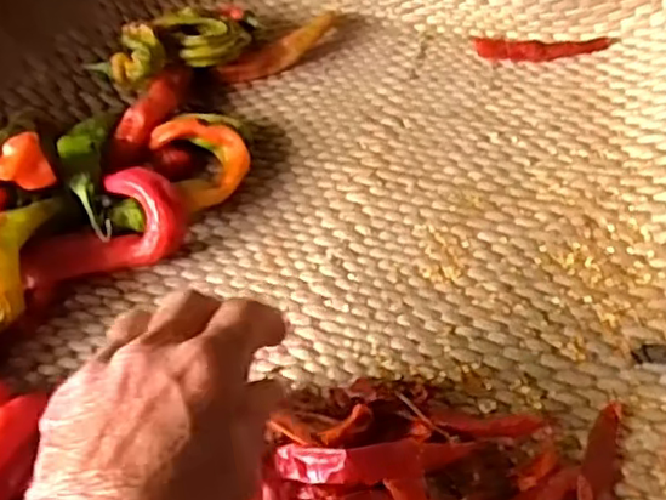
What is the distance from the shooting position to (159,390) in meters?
0.26

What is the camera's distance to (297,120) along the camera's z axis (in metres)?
0.55

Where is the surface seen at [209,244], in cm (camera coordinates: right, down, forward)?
(-7.5, -0.3, 48.3)

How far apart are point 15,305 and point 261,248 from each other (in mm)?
140

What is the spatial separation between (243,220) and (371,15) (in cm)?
23.7

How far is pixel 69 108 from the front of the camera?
0.55 metres

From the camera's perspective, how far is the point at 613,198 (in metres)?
0.49

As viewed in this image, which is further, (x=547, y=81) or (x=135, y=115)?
(x=547, y=81)

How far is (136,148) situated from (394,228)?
6.93 inches

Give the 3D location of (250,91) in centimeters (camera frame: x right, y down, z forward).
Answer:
(-6.1, -11.7, 58.2)

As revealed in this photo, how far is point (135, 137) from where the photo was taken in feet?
1.68

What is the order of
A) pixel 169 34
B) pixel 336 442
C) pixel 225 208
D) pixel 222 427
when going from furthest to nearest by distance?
pixel 169 34 → pixel 225 208 → pixel 336 442 → pixel 222 427

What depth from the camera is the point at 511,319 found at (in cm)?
43.2

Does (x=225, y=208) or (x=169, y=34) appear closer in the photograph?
(x=225, y=208)

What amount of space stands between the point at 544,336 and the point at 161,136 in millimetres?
270

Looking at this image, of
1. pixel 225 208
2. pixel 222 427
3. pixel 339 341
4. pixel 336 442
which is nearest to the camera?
pixel 222 427

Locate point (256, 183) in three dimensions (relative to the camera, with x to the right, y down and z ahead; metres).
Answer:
(-0.050, -0.043, 0.513)

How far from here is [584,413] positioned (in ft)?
1.29

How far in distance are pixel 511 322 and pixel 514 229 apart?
7.0cm

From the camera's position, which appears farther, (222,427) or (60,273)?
(60,273)

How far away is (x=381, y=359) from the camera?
42.1 cm

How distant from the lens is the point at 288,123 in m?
0.55

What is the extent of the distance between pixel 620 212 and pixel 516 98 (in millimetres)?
125
